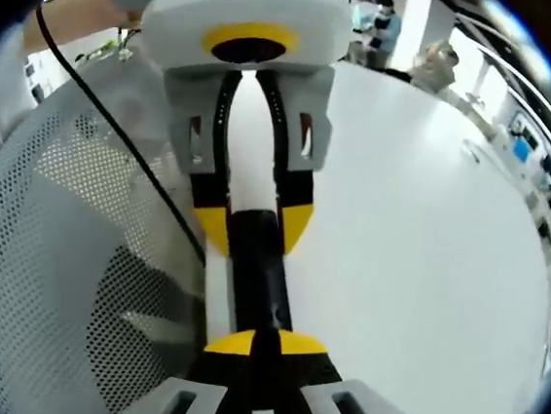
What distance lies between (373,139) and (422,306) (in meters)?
0.239

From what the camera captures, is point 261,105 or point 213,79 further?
point 261,105

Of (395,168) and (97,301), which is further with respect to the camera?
(395,168)

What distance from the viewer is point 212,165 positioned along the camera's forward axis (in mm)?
119

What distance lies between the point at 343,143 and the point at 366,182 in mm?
70

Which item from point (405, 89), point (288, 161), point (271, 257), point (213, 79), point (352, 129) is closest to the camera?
point (213, 79)

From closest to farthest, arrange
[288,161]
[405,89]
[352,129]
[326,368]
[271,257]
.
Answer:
[326,368] < [288,161] < [271,257] < [352,129] < [405,89]

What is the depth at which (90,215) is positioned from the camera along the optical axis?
11.5 centimetres

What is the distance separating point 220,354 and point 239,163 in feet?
0.607

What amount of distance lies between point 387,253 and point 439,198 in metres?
0.155

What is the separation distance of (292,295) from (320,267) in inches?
1.34

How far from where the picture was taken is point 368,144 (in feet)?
0.889

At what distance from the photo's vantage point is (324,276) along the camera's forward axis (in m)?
0.159

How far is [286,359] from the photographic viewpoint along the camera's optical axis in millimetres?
67

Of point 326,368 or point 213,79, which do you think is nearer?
point 326,368

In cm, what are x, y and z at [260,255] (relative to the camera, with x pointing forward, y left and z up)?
(15.0, 1.1, -3.6)

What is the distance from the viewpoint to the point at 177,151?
0.368 feet

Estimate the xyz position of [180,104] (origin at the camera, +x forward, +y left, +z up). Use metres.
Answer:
(0.096, 0.051, 0.059)

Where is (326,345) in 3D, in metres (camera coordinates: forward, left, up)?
(0.127, -0.041, -0.103)

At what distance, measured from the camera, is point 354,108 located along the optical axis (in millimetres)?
338

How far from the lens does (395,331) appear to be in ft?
0.434

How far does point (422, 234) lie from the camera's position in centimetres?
19.2

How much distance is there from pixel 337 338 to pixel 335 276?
0.170 ft
